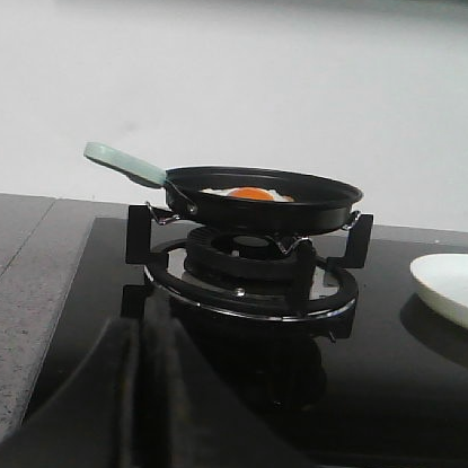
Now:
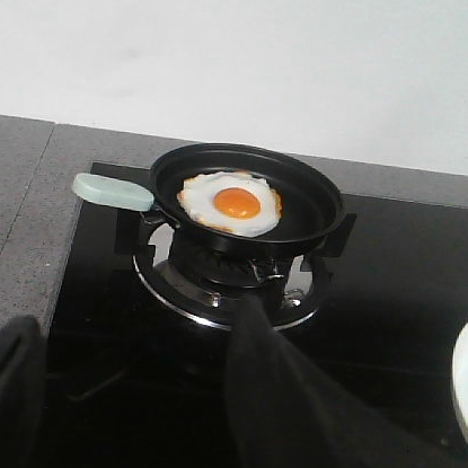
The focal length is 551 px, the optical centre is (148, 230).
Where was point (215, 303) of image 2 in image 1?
[240, 293]
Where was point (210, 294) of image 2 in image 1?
[232, 290]
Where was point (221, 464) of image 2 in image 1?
[274, 417]
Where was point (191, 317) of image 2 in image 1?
[214, 309]
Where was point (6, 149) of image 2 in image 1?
[7, 212]
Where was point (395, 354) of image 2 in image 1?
[446, 338]
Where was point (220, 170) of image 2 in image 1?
[227, 188]
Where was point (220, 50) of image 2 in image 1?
[212, 117]
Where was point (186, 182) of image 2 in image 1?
hidden
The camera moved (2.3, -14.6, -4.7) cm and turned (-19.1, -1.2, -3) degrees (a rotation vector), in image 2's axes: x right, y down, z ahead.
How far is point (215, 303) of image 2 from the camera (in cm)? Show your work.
In image 1: (240, 293)
Lens distortion: small
Corrected for the turn = (240, 293) rotated by (19.1, 1.2, 3) degrees = (255, 112)
Shift in y = 112 - 303 = -191 px
Pixels from centre = 112 - 230 = -118 px
Depth = (focal length · move down - pixels from centre · move ahead) / shift = (551 · (-14.6) - (-118) · (-4.7)) / (-191) = (-8044.6 - 554.6) / (-191) = -8599.2 / (-191) = 45.0 cm
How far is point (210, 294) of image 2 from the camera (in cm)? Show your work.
In image 1: (232, 290)
Lens distortion: small
Corrected for the turn = (232, 290) rotated by (19.1, 1.2, 3) degrees = (247, 109)
Shift in y = 109 - 294 = -185 px
Pixels from centre = 109 - 230 = -121 px
Depth = (focal length · move down - pixels from centre · move ahead) / shift = (551 · (-14.6) - (-121) · (-4.7)) / (-185) = (-8044.6 - 568.7) / (-185) = -8613.3 / (-185) = 46.6 cm
